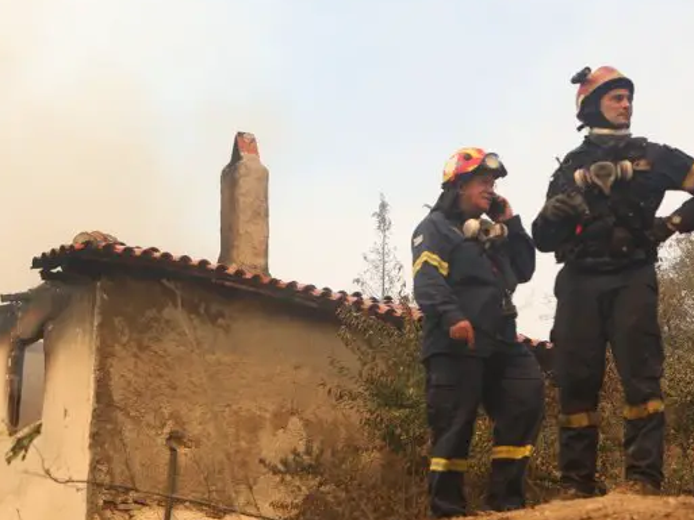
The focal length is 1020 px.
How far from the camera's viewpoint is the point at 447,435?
19.0ft

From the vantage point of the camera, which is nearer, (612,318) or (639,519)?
(639,519)

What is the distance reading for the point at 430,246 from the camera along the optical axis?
20.1 ft

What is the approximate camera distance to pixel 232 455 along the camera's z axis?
36.8 ft

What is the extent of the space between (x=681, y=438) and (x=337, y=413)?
386cm

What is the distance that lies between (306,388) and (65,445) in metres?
2.82

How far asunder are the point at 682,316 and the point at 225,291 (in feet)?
36.9

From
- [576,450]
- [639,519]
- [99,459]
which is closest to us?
[639,519]

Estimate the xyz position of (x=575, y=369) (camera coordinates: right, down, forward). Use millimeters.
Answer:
(1285, 616, 5775)

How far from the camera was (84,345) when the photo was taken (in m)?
11.3

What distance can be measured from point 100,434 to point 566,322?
6.27 meters

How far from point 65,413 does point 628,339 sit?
749 cm

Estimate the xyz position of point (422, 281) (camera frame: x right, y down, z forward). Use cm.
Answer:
(45, 13, 603)

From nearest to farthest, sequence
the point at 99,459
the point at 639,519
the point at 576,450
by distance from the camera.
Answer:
the point at 639,519 < the point at 576,450 < the point at 99,459

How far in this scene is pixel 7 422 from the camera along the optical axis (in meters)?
13.1

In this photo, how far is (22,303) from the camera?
1309cm

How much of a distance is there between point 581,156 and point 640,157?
0.35 metres

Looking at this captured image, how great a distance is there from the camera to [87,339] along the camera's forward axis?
1124 cm

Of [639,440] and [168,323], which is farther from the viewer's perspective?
[168,323]

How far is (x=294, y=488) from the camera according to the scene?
9.98 metres

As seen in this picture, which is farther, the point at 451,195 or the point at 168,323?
the point at 168,323

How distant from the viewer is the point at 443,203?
6.31 m

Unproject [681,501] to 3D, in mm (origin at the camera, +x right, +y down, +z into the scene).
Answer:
(1596, 1157, 4919)
